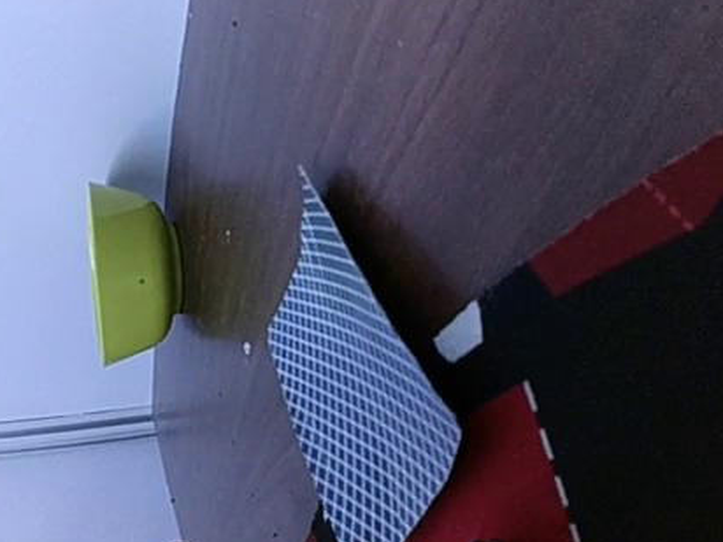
The 3D distance between point (448, 407) and point (97, 283) comes to 24.3 cm.
The 3D distance between point (167, 404) and point (581, 32) comes to 44.5 cm.
The 3D distance between point (37, 304) and point (88, 518) comes to 25.1 cm.
The range from the camera to point (448, 407) is 10.0 cm.
In this image, the depth of point (97, 283) is roughly 28.9 cm.
In this image, the depth of point (581, 32) is roughly 7.4 cm.
